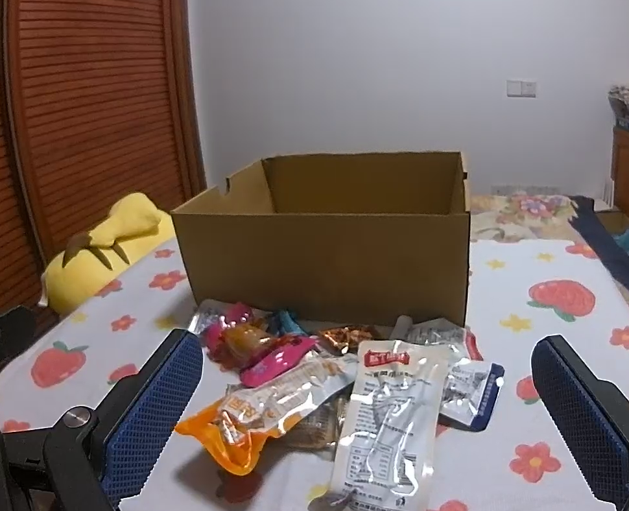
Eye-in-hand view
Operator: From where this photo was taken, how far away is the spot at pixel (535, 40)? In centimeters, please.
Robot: 165 cm
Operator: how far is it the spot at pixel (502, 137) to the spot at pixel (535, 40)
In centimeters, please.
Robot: 58 cm
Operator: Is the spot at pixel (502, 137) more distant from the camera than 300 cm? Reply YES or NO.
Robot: NO
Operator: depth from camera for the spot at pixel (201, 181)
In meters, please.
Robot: 2.42 m
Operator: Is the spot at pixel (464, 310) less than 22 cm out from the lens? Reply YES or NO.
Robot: NO
